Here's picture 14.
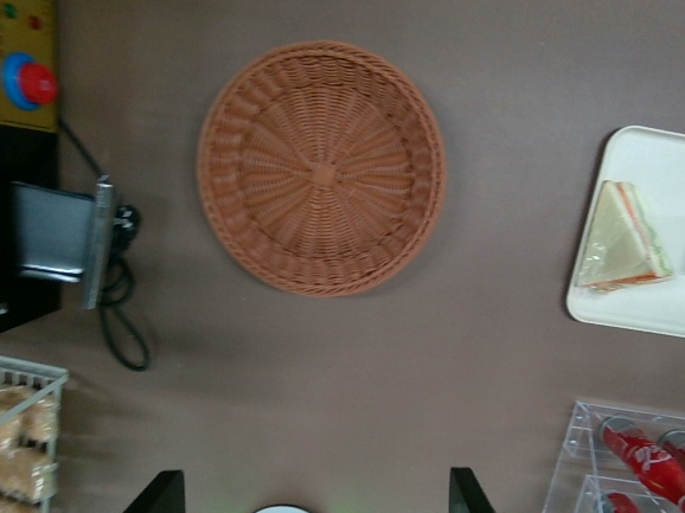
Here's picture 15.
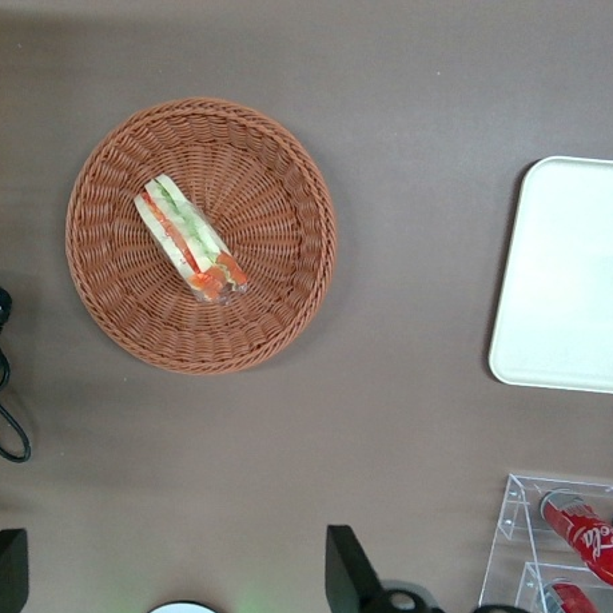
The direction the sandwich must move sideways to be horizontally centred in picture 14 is left.
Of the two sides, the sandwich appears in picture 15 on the left.
